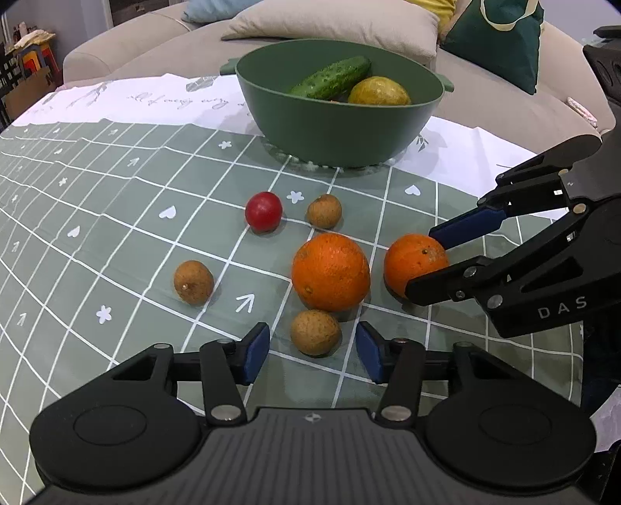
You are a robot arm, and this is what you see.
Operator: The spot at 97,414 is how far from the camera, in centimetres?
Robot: The camera is 4.6 cm from the spot at 97,414.
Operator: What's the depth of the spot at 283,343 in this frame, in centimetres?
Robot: That's 16.7 cm.
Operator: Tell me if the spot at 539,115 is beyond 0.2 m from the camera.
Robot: Yes.
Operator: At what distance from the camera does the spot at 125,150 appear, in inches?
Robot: 10.6 in from the camera.
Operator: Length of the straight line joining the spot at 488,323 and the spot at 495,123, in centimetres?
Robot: They're about 34.2 cm apart.
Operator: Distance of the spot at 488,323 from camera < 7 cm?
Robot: No.
